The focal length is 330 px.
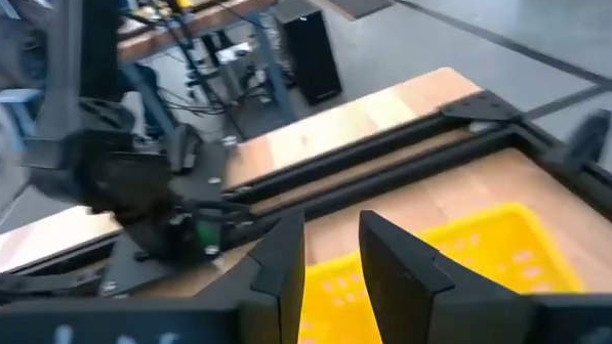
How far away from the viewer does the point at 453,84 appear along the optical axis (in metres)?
0.447

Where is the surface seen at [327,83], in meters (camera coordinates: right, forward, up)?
(0.145, 2.239, 0.601)

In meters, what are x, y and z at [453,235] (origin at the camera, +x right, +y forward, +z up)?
(0.092, 0.206, -0.040)

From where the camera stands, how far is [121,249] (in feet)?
1.146

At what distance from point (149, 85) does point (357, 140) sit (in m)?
1.381

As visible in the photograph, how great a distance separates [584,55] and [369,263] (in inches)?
100.13

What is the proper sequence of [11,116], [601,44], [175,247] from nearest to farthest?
[175,247], [11,116], [601,44]

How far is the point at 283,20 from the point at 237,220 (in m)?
1.942

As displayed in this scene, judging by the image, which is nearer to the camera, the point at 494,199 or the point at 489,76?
the point at 494,199

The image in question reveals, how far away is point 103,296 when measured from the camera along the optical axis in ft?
1.023

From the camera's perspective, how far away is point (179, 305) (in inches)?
1.34

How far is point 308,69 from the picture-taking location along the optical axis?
215.8cm

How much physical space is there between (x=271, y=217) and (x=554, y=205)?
0.249m

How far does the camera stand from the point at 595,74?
1768mm

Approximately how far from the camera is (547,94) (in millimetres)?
1747

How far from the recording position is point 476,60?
7.337 feet

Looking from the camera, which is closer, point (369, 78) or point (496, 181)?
point (496, 181)

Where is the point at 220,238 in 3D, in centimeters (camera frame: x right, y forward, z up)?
(-8.4, 32.4, -6.5)

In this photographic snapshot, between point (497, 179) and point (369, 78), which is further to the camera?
point (369, 78)

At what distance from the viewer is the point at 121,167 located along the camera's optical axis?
10.37 inches

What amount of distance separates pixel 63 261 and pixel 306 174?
30.0 centimetres

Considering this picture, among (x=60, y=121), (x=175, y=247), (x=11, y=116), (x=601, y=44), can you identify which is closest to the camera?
(x=60, y=121)

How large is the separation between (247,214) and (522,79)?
2.142 m
